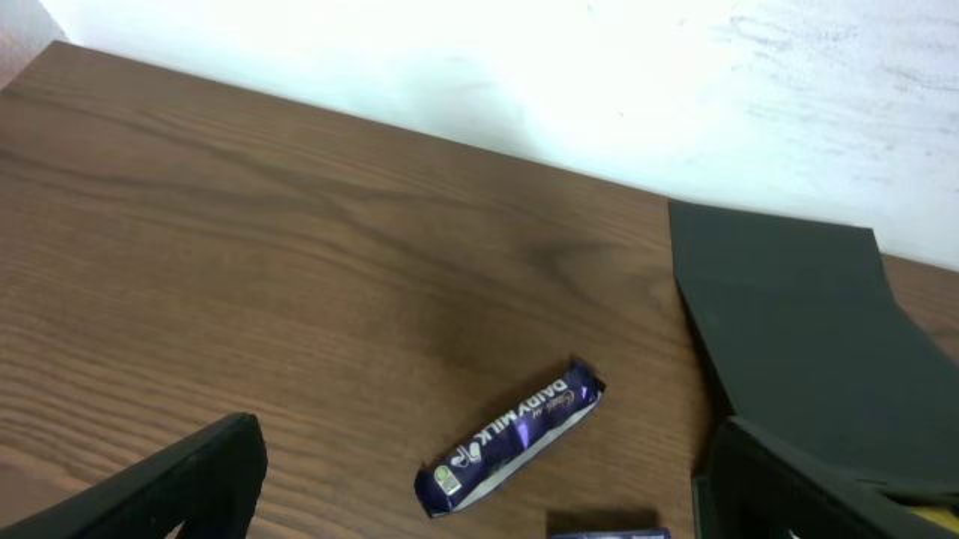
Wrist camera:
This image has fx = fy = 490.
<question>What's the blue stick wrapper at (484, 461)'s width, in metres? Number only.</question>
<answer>0.036</answer>
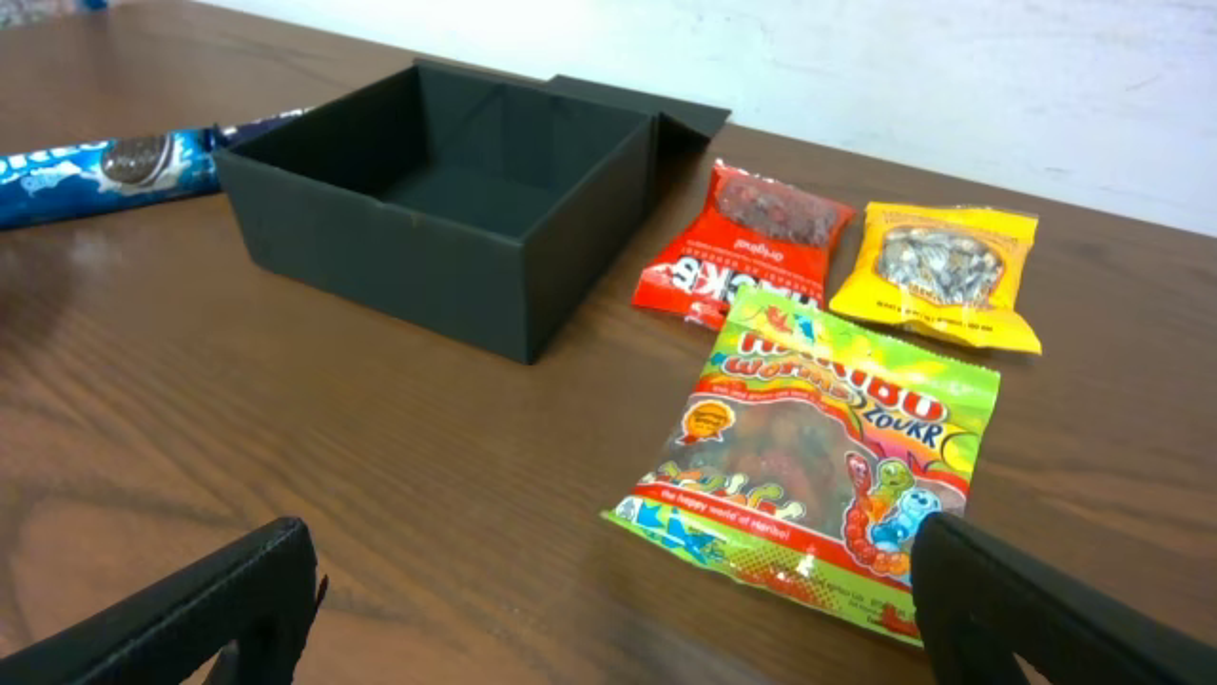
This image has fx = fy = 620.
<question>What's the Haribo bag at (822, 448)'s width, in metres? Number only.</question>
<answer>0.129</answer>
